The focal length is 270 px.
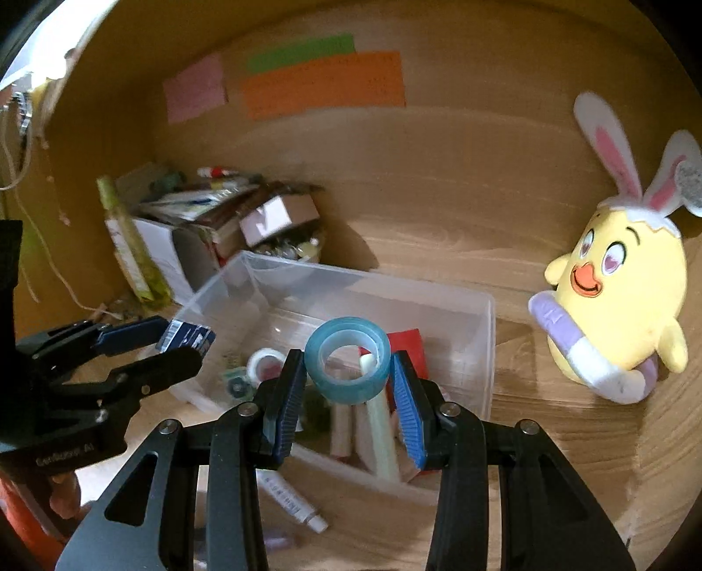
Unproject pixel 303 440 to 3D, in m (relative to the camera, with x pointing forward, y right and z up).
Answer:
(0.196, -0.034, -0.120)

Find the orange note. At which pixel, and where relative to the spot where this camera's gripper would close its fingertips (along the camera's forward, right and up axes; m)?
(324, 84), offset (0.108, -0.025, 0.266)

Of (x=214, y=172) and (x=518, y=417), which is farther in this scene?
(x=214, y=172)

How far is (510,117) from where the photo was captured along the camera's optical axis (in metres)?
0.19

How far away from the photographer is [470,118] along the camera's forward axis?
0.685 ft

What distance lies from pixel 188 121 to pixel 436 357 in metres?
0.48

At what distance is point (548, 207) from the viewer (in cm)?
22.6

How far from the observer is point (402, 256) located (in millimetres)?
344

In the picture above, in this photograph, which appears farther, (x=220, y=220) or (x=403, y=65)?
(x=220, y=220)

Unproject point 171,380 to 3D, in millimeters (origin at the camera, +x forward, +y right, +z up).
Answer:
(114, -89, -45)

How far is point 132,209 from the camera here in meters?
0.31

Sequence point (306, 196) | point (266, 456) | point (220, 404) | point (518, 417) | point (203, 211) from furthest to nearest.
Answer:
point (306, 196) → point (203, 211) → point (220, 404) → point (518, 417) → point (266, 456)

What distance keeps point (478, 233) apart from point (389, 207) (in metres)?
0.11

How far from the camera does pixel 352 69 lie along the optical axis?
21.6cm

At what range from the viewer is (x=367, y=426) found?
0.18 meters

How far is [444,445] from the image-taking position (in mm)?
66

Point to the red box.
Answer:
(410, 347)

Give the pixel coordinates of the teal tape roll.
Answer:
(347,360)

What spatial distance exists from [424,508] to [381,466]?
0.05 m

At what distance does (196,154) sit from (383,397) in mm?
439
